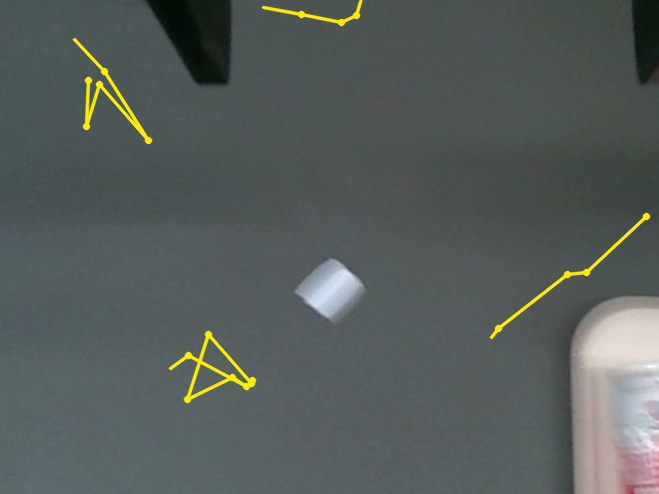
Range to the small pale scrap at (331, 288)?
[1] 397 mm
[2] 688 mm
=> 1
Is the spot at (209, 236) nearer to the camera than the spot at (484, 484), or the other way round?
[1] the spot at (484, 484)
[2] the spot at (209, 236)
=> 1
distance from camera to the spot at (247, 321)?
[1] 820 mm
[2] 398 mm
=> 2
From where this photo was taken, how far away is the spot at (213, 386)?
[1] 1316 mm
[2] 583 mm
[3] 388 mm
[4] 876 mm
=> 3
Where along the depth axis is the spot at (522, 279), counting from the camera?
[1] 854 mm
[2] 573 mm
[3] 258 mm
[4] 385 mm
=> 4
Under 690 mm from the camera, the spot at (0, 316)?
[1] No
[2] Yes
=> 2
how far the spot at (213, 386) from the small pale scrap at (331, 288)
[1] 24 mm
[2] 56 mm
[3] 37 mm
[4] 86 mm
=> 4
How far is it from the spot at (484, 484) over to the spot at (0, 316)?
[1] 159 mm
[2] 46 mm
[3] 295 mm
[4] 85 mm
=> 3
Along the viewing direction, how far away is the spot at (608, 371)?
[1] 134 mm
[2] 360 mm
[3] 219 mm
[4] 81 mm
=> 2
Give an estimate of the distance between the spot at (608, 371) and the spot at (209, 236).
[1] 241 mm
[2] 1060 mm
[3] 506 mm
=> 1
